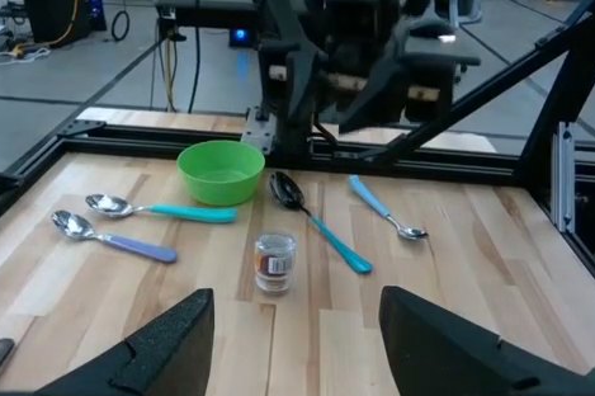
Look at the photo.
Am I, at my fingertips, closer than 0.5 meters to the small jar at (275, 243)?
yes
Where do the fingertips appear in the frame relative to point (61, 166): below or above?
below
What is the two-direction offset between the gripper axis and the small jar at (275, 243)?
right: 0.003 meters, then down: 0.094 meters
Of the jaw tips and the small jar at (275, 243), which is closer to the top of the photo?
the small jar at (275, 243)
